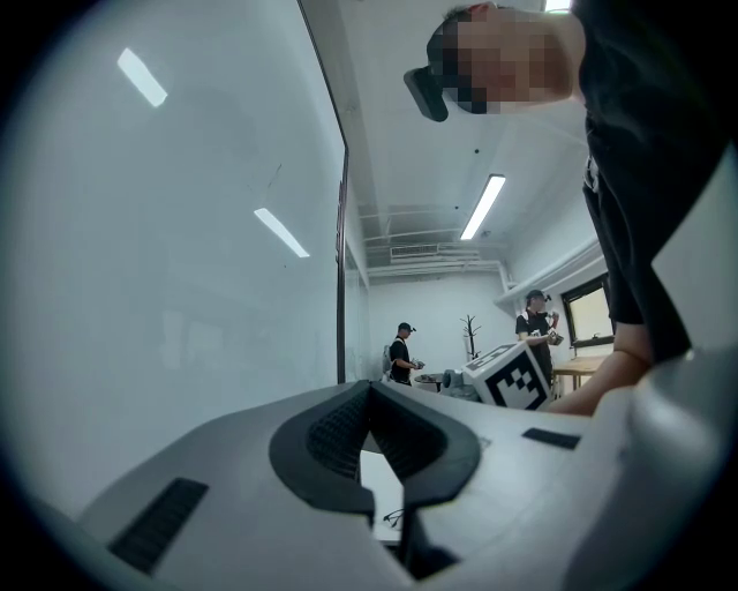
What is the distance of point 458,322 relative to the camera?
3.27m

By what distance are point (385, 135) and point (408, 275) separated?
104.88 inches

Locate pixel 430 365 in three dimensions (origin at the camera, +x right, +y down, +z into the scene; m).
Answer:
(1.139, 1.319, 3.059)

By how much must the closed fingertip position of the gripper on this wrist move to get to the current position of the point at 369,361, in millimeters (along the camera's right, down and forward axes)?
(-20, 1145, 2913)

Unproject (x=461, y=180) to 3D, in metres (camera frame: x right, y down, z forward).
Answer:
(1.343, -1.689, 2.112)

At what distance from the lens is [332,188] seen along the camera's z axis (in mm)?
241

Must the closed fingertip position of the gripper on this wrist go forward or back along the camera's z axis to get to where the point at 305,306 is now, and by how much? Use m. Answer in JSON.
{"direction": "forward", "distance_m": 0.042}

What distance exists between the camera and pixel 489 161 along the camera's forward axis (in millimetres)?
1684

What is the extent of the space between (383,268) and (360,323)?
139.1 cm

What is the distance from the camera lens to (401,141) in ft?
5.34

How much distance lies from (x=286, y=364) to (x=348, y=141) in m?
2.47

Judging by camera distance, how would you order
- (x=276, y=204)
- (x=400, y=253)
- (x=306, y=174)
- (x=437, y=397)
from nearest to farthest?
1. (x=437, y=397)
2. (x=276, y=204)
3. (x=306, y=174)
4. (x=400, y=253)

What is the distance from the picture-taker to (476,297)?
11.157 feet

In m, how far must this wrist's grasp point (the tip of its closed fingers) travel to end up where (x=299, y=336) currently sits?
0.08

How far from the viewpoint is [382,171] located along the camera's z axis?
200.7 cm

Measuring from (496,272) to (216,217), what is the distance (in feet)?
15.12

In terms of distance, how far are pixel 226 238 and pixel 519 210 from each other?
12.360 ft

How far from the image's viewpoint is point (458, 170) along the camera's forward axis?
77.07 inches

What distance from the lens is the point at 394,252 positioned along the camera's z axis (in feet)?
10.51

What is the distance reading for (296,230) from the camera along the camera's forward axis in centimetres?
14.5

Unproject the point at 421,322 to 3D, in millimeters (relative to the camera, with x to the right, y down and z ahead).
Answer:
(1017, 540, 3359)

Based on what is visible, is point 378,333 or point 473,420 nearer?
point 473,420

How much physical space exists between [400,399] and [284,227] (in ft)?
0.48

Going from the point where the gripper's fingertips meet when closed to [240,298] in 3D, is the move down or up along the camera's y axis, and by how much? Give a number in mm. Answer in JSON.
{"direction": "up", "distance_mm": 52}

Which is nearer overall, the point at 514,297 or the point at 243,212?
the point at 243,212

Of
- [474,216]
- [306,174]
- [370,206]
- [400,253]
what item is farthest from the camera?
[400,253]
